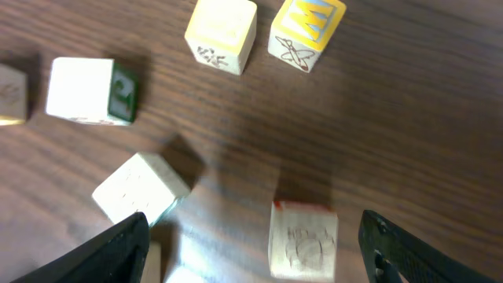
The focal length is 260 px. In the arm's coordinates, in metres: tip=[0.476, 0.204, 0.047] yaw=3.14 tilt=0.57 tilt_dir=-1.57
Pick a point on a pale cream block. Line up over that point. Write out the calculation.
Pale cream block: pixel (304, 223)
Going straight down, the gripper lands at: (249, 213)
Offset right in the picture: about 0.026 m
Offset up in the picture: about -0.001 m
Picture right, in the arm's axes = (cos(yaw), sin(yaw)) = (cos(3.14), sin(3.14)) = (-1.000, 0.002)
Picture up, in the arm's axes = (-sin(yaw), cos(yaw)) = (-0.002, -1.000)
Move = offset right * picture right + offset up * picture up = 0.026 * (-1.000, 0.002) + (-0.001) * (-0.002, -1.000) = (-0.026, 0.001) m
Goal = tip + move = (0.476, 0.204) + (-0.026, 0.001) = (0.450, 0.205) m
Length of the move = sqrt((-0.026)^2 + 0.001^2) = 0.026 m
Already lined up (within 0.02 m)? 0.026 >= 0.02, so no
